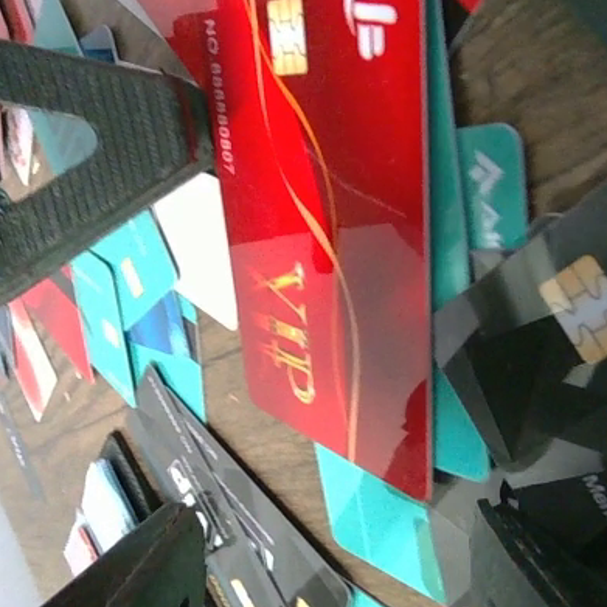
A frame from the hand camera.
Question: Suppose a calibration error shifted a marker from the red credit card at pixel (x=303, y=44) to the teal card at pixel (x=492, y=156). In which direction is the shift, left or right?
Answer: right

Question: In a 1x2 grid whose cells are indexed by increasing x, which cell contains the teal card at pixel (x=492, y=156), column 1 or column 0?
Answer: column 1

